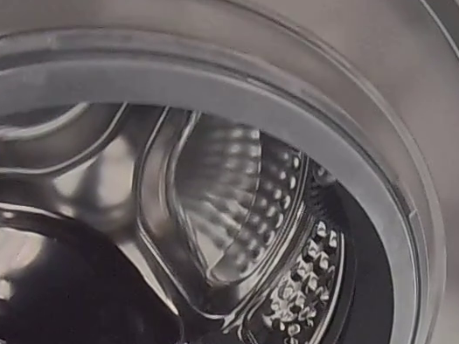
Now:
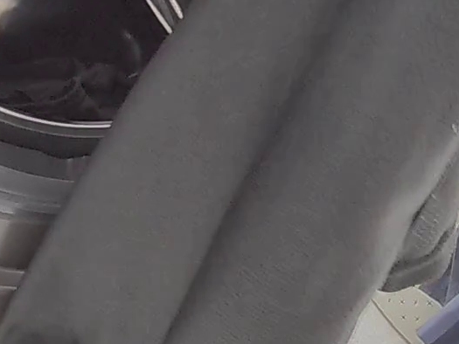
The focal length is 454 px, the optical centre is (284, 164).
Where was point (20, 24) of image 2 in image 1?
[21, 302]
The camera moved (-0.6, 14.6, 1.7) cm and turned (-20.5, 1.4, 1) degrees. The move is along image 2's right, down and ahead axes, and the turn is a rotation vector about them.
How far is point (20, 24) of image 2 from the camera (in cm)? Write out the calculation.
Match in image 1: (21, 302)
Lens distortion: too large to triangulate
Depth ≈ 44.2 cm
